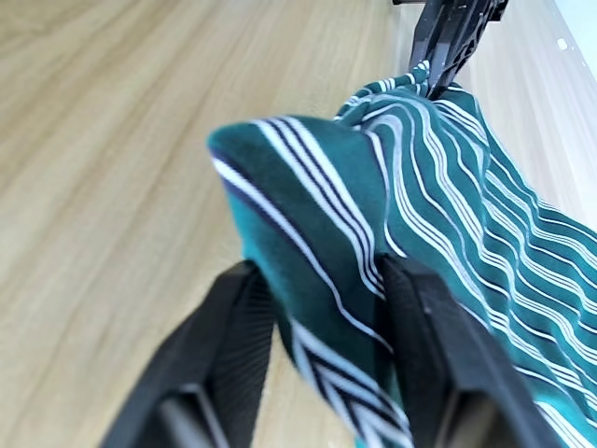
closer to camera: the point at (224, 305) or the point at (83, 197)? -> The point at (224, 305).
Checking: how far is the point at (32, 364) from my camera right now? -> 0.075 meters.
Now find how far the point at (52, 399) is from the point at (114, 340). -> 0.019 meters.
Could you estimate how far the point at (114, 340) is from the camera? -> 0.085 meters.
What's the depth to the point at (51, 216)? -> 0.088 meters.
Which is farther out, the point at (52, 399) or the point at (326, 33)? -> The point at (326, 33).
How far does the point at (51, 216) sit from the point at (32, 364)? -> 0.043 meters.
